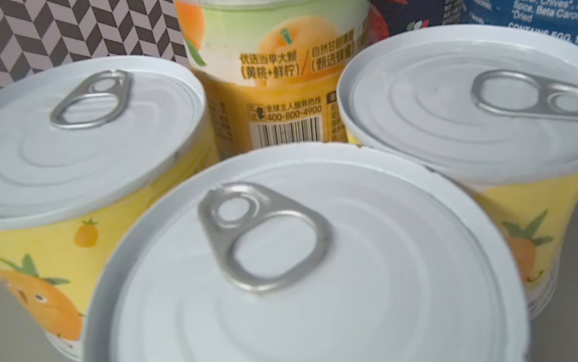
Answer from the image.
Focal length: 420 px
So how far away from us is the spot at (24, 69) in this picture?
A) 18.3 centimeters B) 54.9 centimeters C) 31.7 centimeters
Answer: B) 54.9 centimeters
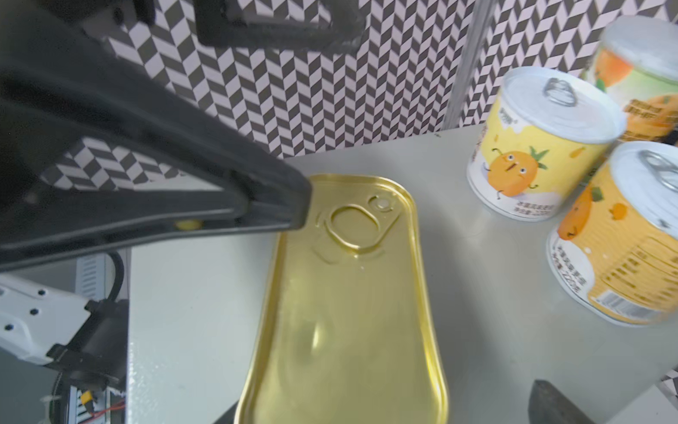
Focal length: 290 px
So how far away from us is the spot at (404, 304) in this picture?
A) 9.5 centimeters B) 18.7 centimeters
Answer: A) 9.5 centimeters
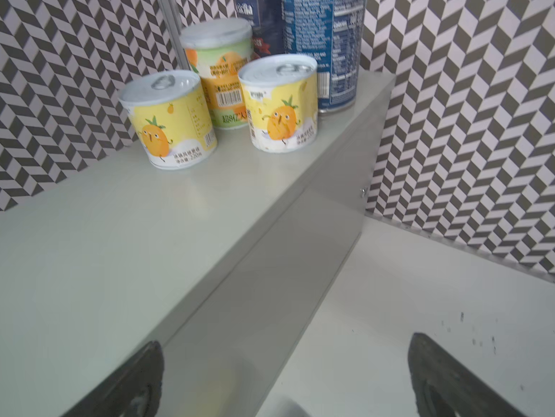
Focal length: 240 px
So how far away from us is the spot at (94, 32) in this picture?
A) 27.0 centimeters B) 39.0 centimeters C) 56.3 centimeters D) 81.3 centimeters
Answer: C) 56.3 centimeters
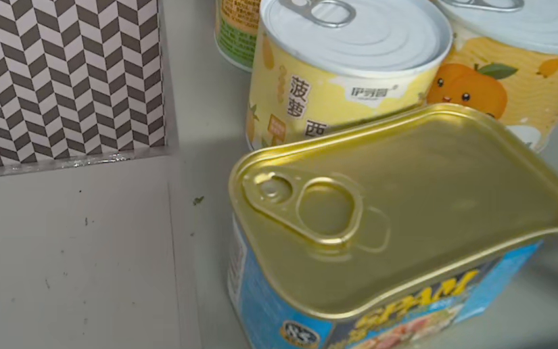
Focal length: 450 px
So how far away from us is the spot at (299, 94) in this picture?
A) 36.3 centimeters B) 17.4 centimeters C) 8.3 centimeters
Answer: B) 17.4 centimeters
